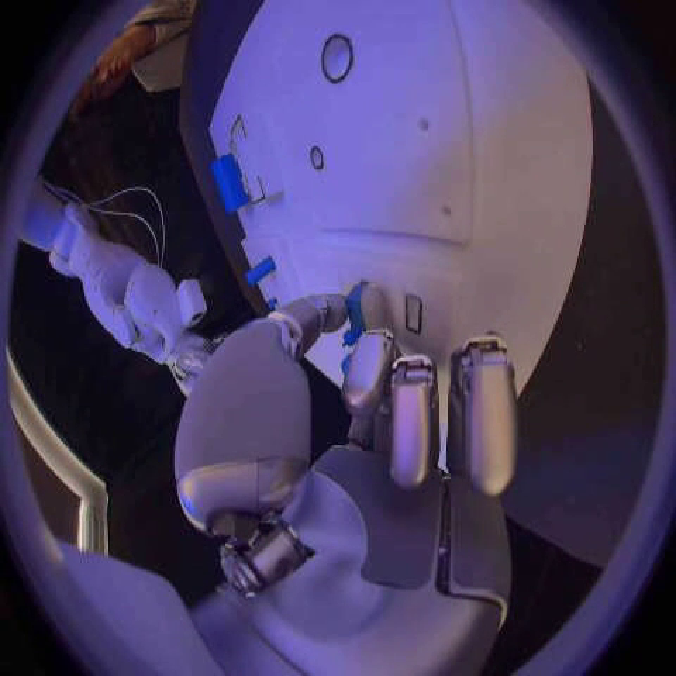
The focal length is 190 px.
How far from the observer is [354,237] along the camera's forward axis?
111 millimetres

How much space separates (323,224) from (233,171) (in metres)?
0.142

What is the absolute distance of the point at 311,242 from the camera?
145 millimetres

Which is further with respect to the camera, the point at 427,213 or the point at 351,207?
the point at 351,207

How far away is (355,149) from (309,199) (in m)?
0.053

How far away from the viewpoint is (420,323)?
0.108m

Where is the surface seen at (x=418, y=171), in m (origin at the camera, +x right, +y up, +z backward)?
(0.033, 0.056, -0.064)

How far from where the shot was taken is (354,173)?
0.085 metres

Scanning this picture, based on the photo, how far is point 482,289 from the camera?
2.83 inches

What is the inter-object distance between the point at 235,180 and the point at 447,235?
216 mm

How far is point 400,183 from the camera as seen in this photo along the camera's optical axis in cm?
7.2

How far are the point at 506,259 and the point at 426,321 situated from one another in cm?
5.3

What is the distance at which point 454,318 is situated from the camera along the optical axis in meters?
0.091

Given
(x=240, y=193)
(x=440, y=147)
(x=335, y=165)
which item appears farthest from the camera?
(x=240, y=193)

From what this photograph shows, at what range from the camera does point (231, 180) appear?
0.164 metres

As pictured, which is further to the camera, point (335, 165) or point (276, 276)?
point (276, 276)

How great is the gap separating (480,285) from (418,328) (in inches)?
1.78

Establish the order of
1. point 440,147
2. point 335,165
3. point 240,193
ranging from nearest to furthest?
point 440,147
point 335,165
point 240,193

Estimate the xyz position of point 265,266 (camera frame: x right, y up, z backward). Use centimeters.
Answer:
(-8.6, 6.6, -20.3)

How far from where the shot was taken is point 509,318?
0.224ft

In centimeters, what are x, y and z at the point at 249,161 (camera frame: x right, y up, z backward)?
(-8.3, 13.1, -13.5)

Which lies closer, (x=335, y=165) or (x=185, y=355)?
(x=335, y=165)
